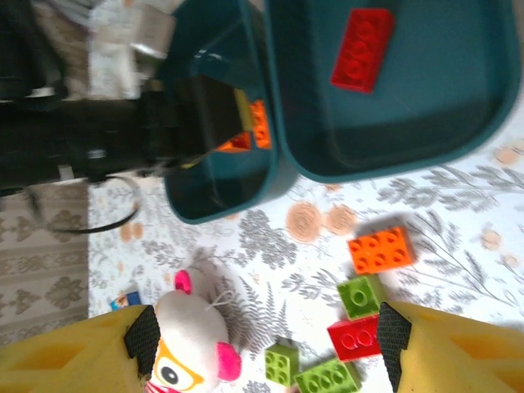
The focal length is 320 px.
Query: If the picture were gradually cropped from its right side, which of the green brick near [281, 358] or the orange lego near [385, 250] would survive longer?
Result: the green brick
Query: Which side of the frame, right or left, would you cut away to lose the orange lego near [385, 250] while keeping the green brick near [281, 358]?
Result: right
